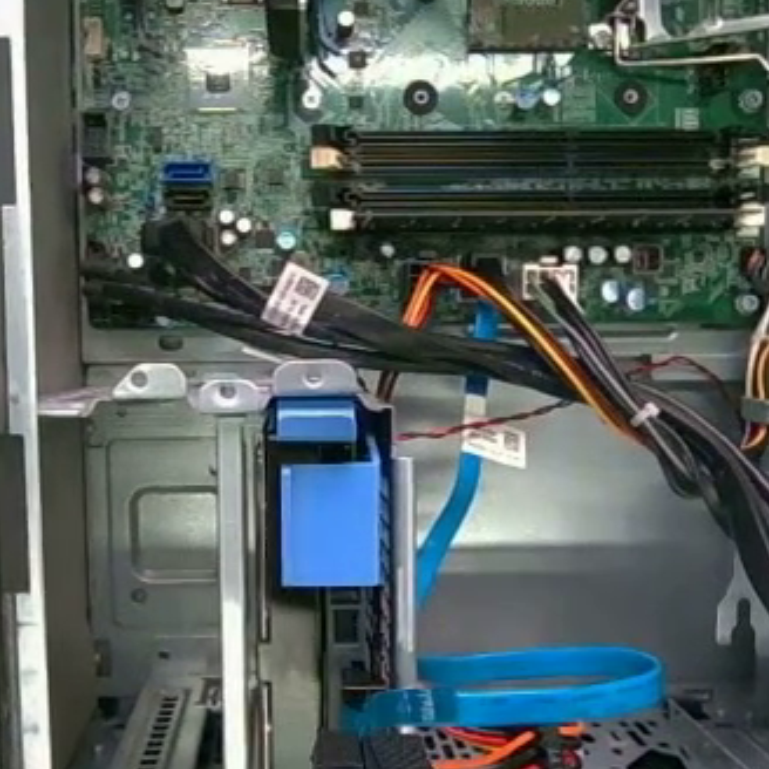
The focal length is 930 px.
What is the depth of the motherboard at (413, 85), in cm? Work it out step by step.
Real span: about 24.6 cm
Opposite edges: (78, 85), (767, 85)
Span in the image = 767 - 78 = 689 px
Distance = focal length * real span / span in the image = 930 * 24.6 / 689 = 33.2 cm
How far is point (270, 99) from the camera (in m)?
0.329
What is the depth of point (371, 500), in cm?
19.7
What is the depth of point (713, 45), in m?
0.328
